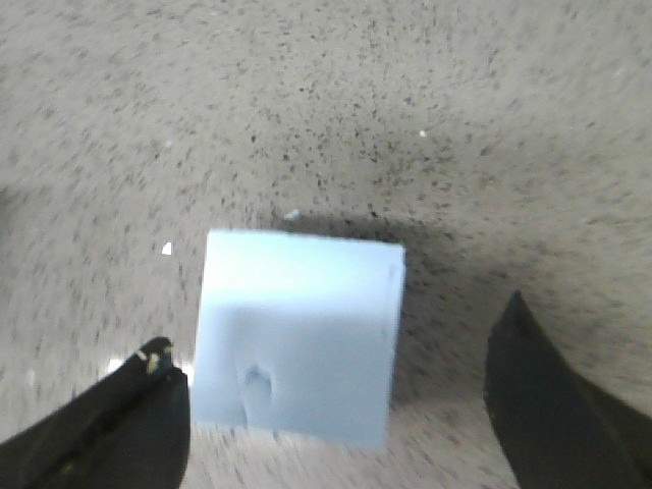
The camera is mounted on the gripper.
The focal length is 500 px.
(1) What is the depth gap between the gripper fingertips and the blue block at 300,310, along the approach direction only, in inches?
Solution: 1.2
